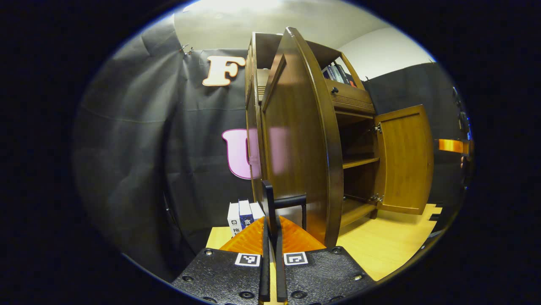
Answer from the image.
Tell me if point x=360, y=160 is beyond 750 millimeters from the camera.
no

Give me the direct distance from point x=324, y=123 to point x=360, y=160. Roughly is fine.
49 centimeters

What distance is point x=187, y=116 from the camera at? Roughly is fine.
60 centimeters

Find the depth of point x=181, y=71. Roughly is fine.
53 centimeters

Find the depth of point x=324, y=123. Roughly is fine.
11 centimeters

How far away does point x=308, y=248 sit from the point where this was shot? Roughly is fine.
7 centimeters

